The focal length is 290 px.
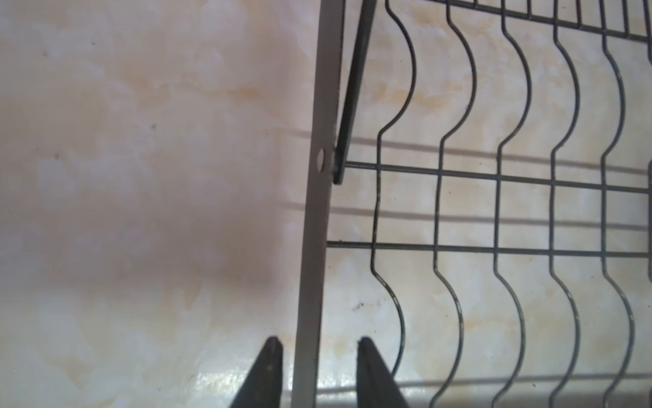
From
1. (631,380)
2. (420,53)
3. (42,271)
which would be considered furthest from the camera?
(631,380)

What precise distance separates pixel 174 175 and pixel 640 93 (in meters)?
0.30

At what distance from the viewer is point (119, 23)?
0.478ft

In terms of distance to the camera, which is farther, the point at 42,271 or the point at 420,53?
the point at 420,53

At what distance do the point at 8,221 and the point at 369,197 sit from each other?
18.1cm

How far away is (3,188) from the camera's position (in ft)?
0.44

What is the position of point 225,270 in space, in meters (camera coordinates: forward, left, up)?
(0.156, 0.054, -0.033)

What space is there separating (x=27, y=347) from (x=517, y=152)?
28.0cm

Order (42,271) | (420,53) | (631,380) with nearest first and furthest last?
(42,271)
(420,53)
(631,380)

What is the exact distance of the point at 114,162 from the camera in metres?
0.14

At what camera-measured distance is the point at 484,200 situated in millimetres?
179

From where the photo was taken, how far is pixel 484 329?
181 mm

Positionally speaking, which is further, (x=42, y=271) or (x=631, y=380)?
(x=631, y=380)

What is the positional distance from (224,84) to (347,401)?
17.7 centimetres

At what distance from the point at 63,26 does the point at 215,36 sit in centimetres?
7.4

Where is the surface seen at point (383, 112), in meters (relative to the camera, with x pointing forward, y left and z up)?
(0.170, -0.033, 0.051)

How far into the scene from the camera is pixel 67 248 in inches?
5.55

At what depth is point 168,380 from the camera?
0.15m

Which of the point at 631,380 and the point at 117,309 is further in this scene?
the point at 631,380

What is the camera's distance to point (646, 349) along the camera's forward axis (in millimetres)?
200

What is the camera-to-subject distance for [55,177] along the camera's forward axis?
0.458ft

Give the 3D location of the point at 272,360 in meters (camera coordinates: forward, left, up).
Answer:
(0.082, 0.015, -0.040)

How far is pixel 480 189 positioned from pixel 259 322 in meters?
0.15
